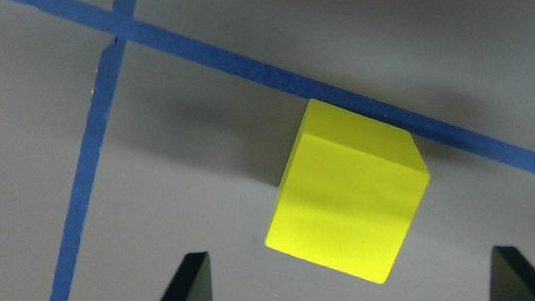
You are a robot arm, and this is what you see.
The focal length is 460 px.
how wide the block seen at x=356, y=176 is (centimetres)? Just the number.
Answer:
5.0
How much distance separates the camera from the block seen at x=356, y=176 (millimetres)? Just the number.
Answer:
166
